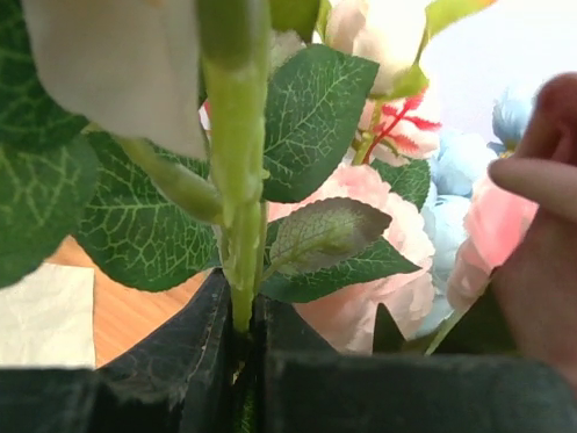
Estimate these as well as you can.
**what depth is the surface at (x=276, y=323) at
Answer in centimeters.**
About 9.9cm.

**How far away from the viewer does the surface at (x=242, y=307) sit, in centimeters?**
11.0cm, roughly.

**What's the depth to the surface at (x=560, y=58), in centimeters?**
About 45.0cm.

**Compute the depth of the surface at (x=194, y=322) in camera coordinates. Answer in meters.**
Close to 0.099m.

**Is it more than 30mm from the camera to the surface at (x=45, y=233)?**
Yes.

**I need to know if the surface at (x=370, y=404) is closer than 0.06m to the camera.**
Yes.

